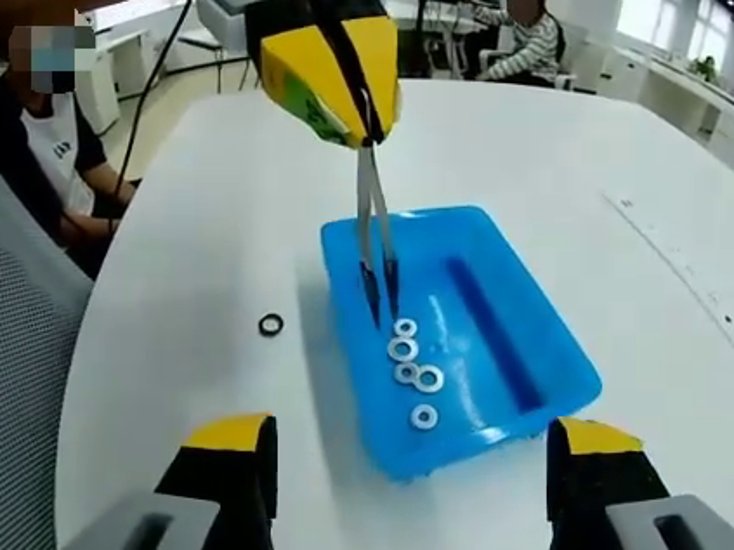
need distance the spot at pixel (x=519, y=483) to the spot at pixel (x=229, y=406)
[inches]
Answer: 7.0 inches
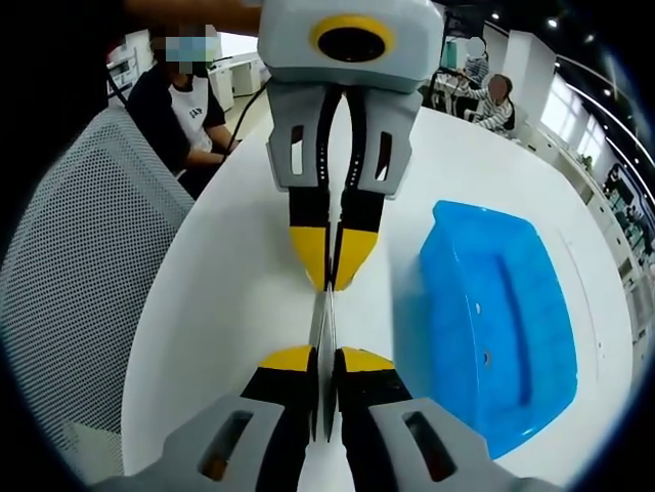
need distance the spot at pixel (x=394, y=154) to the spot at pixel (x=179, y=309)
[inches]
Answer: 7.1 inches
